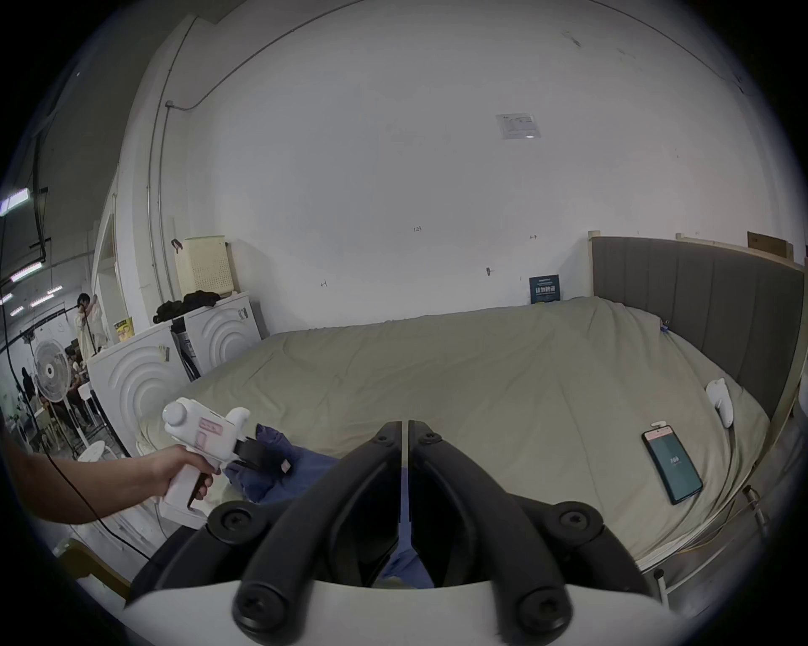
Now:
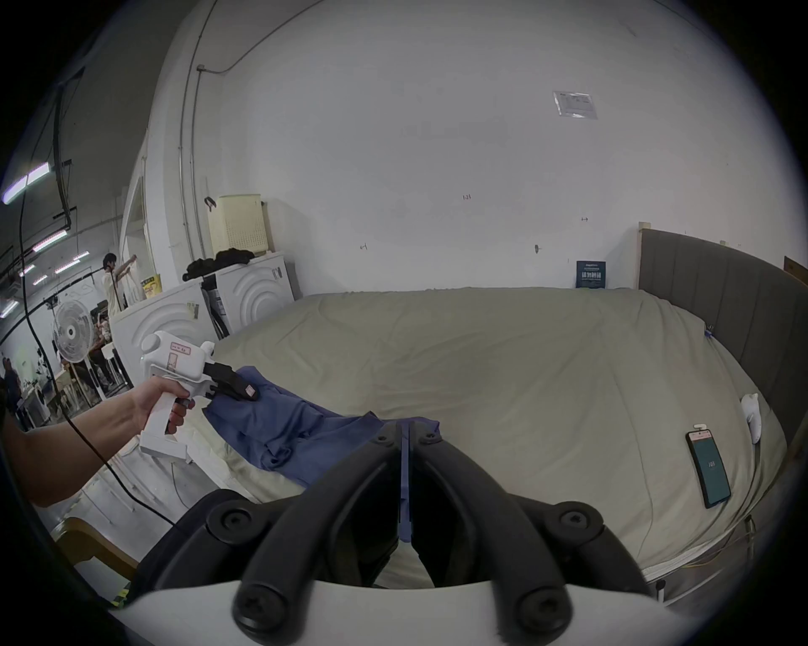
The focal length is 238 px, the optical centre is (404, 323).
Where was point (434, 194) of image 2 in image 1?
[386, 228]
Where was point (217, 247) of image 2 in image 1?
[185, 289]
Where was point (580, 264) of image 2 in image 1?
[532, 280]
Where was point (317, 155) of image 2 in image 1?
[276, 195]
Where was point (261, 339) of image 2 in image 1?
[230, 380]
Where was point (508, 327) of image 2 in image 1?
[458, 352]
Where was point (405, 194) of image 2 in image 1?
[359, 231]
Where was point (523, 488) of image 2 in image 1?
hidden
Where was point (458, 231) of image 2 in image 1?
[411, 262]
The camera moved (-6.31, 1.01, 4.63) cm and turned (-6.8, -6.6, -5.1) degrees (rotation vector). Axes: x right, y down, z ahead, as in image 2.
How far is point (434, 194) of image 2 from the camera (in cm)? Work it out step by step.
Match in image 1: (386, 228)
Lens distortion: too large to triangulate
Estimated depth ≈ 113.9 cm
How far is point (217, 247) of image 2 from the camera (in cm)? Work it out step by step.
Match in image 1: (185, 289)
Lens distortion: too large to triangulate
Estimated depth ≈ 130.1 cm
